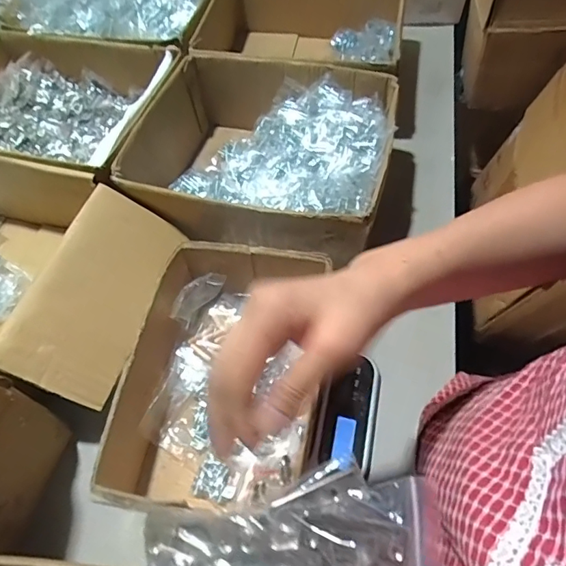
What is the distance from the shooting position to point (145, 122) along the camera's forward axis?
2.002 feet

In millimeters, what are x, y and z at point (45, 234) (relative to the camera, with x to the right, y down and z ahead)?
(-339, -69, 677)

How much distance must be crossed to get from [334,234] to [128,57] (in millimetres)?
450

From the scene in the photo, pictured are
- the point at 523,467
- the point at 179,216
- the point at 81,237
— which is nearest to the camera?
the point at 523,467

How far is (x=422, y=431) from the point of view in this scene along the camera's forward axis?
16.23 inches

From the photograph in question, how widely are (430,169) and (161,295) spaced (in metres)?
0.468

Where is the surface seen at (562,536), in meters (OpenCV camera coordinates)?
(0.136, 0.124, 0.231)

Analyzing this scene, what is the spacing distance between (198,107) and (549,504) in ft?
2.239

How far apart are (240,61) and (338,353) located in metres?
0.564

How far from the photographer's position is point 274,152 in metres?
0.657

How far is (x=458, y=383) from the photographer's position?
0.511 metres

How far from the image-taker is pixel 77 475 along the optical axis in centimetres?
50.3

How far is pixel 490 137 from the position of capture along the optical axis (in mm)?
995

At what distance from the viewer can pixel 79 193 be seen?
0.597m

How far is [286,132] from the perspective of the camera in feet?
2.219

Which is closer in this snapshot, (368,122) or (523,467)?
(523,467)

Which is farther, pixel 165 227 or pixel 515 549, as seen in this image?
pixel 165 227

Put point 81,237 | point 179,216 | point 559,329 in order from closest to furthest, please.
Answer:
point 81,237
point 179,216
point 559,329

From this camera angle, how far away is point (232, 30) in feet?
3.054

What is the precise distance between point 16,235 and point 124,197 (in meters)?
0.223

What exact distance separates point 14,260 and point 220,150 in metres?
0.336

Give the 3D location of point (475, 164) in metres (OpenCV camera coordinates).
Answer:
(0.439, -0.271, 1.084)
